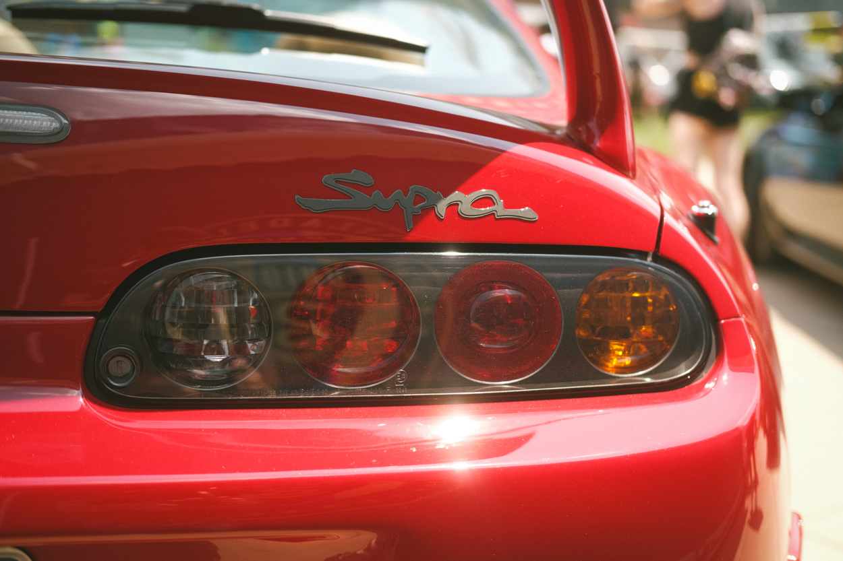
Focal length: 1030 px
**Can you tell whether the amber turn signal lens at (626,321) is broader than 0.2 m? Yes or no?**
No

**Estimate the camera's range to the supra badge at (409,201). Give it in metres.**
0.818 m

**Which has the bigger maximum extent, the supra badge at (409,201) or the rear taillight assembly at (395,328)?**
The rear taillight assembly

